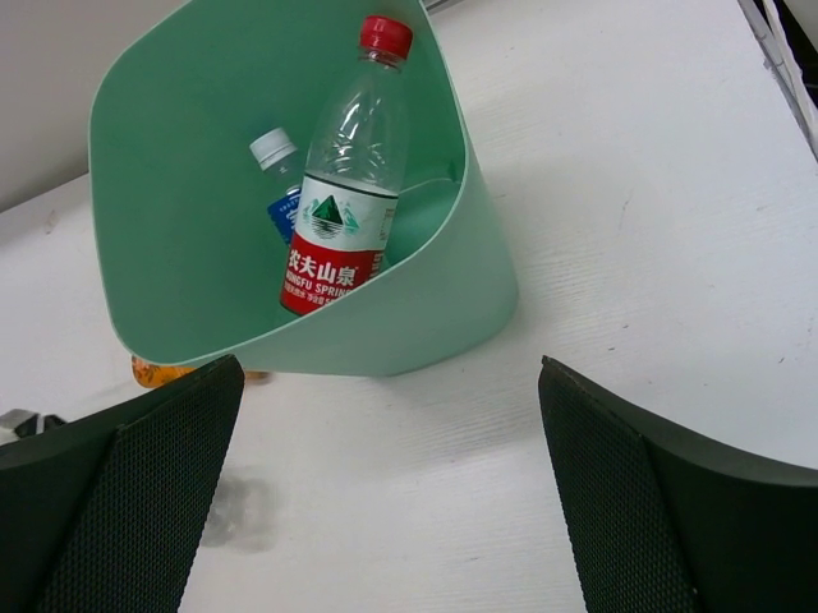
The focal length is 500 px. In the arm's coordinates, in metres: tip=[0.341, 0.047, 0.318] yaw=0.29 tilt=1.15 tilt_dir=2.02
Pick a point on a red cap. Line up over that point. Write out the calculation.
Red cap: at (386, 37)
Spot straight below the gripper: (522, 412)
Gap right in the image ≈ -0.044 m
Gap up in the image ≈ 0.213 m
Image right, in the arm's axes = (cos(yaw), sin(yaw)) = (cos(0.29), sin(0.29)) = (0.958, 0.286)
Image up, in the arm's axes = (-sin(yaw), cos(yaw)) = (-0.286, 0.958)
Move = gap right × image right + gap up × image up = -0.044 × (0.958, 0.286) + 0.213 × (-0.286, 0.958) = (-0.103, 0.191) m
Target = tip + move = (0.341, 0.047) + (-0.103, 0.191) = (0.238, 0.238) m
Distance to move = √((-0.103)² + 0.191²) = 0.217 m
Lined up before the move (within 0.02 m)? 0.217 ≥ 0.02, so no
